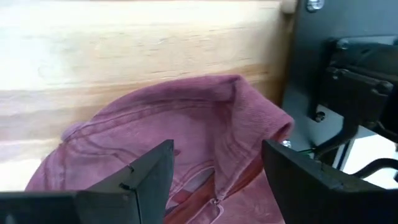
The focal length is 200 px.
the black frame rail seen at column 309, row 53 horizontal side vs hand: Right
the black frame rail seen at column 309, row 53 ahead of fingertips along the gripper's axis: 5.2 cm
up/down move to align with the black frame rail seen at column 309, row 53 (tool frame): Up by 4.5 cm
